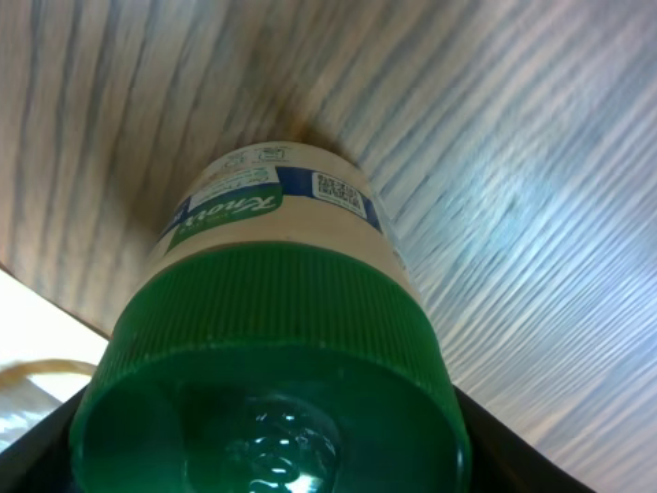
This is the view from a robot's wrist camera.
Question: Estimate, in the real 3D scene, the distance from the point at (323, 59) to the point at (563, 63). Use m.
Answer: 0.065m.

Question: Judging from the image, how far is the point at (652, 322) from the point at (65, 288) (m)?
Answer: 0.219m.

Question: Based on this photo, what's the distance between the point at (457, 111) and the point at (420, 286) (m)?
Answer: 0.062m.

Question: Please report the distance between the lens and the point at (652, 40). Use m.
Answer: 0.126m.

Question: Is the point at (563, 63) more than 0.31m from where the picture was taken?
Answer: No.

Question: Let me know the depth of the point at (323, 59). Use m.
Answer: 0.119m.

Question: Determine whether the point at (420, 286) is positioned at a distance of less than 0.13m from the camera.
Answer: No.

